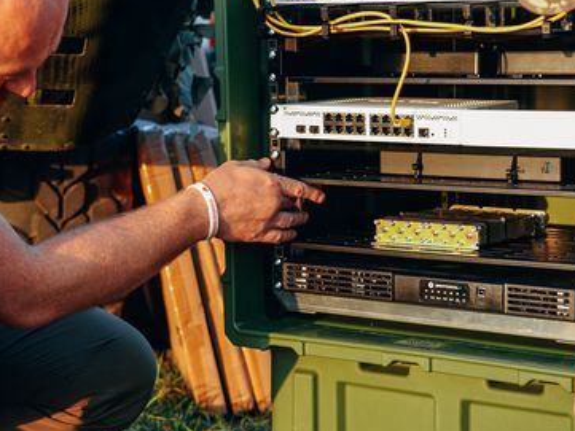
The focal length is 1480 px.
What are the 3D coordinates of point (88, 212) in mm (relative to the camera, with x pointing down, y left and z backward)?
(-11, 638, -4765)

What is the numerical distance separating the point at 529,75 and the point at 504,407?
0.71 metres

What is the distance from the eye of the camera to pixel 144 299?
488cm

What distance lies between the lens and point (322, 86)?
3466 mm

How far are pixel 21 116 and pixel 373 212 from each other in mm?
1192

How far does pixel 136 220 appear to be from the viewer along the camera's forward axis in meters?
3.17

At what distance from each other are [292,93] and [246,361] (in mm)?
1462

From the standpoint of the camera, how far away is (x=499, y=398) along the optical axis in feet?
10.4

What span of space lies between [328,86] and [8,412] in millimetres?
1059

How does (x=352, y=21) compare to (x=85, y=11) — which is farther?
(x=85, y=11)

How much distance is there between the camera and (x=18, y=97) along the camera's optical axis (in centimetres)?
418

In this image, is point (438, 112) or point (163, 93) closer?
point (438, 112)

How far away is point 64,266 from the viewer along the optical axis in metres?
3.08

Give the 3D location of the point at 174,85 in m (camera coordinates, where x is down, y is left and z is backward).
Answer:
(-0.45, 0.39, -5.09)

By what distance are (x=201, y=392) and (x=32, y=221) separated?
0.76 meters

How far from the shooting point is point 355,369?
334 cm

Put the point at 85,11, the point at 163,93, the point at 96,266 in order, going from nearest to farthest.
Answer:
1. the point at 96,266
2. the point at 85,11
3. the point at 163,93

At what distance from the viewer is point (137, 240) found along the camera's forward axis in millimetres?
3147

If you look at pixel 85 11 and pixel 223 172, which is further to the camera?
pixel 85 11

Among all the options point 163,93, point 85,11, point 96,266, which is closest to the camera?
point 96,266

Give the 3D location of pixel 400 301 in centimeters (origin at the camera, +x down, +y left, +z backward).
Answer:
(19, -25, -329)

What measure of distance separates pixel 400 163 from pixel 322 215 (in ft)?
0.79

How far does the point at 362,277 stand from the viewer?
3339mm
